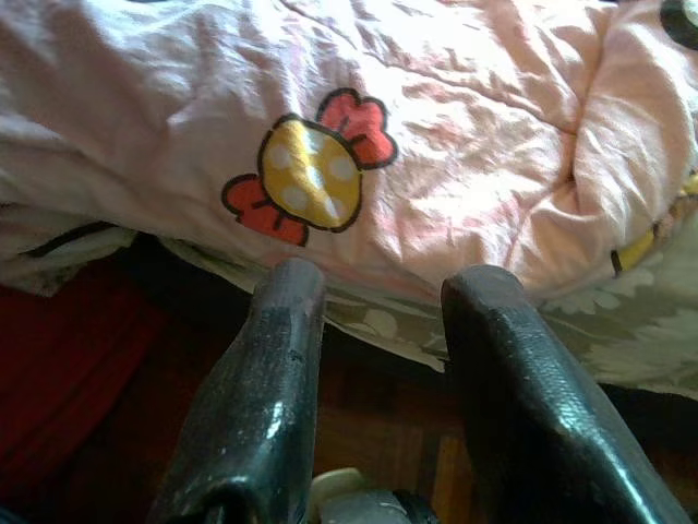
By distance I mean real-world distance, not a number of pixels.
Please compute the straight-line distance between the spot at [656, 378] and the spot at [287, 27]. 0.409 m.
Compare the depth of the spot at [61, 402] and the spot at [656, 378]. Which is farther? The spot at [61, 402].
The spot at [453, 332] vs the spot at [123, 62]: is the first one farther from the camera? Reply YES or NO. NO.
Estimate how far from the lens the spot at [557, 124] is. 0.262 m.
